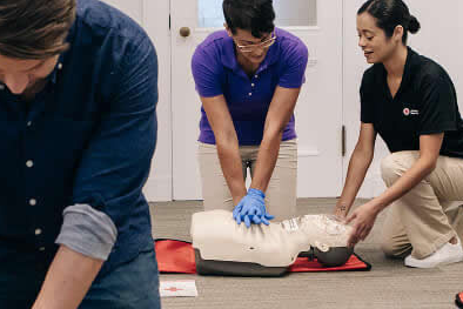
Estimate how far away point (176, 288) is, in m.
2.596
